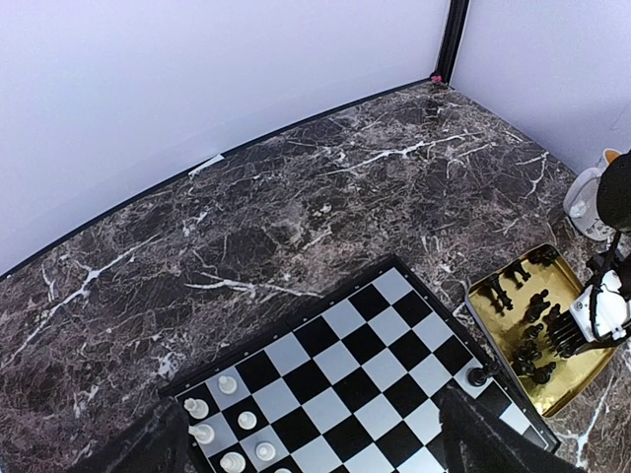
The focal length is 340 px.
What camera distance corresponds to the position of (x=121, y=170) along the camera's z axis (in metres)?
0.42

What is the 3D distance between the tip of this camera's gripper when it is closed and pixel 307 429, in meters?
0.20

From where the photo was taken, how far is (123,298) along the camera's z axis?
345 mm

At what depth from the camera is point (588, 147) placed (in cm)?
49.0

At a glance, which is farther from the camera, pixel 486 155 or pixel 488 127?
pixel 488 127

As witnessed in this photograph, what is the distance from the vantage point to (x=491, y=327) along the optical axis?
322 millimetres

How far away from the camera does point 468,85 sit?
67.8 cm

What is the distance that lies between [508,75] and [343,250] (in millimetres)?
562

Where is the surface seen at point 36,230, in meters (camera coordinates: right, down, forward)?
(-0.393, -0.011, 0.383)

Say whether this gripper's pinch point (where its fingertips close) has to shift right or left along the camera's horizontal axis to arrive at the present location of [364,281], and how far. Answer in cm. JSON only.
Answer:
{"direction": "right", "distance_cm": 5.6}

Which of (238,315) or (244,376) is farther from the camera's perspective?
(238,315)

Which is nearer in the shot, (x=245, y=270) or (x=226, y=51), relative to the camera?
(x=245, y=270)

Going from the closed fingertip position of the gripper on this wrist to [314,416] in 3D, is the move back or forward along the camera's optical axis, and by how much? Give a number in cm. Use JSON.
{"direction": "forward", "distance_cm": 17.0}

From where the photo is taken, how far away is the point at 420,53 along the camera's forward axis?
2.071 feet

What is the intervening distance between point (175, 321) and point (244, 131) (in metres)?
0.32

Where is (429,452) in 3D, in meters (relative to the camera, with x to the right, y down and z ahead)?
(0.105, 0.185, 0.237)

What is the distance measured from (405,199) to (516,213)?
0.17 metres

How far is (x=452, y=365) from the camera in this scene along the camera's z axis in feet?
0.94

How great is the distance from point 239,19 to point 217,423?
1.532ft

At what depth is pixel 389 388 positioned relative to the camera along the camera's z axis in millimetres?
275

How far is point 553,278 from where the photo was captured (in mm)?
355

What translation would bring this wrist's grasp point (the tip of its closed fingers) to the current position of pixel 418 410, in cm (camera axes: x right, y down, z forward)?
(9.6, 9.8, 16.9)

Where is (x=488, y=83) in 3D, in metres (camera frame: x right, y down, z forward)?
(0.406, -0.346, 0.630)

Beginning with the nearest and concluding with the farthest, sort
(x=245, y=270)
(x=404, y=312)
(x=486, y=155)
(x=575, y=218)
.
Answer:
(x=404, y=312) → (x=245, y=270) → (x=575, y=218) → (x=486, y=155)

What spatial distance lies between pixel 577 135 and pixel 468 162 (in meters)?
0.29

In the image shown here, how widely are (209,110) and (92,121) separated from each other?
0.556ft

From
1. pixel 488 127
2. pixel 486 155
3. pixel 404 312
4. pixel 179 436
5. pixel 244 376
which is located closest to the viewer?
pixel 179 436
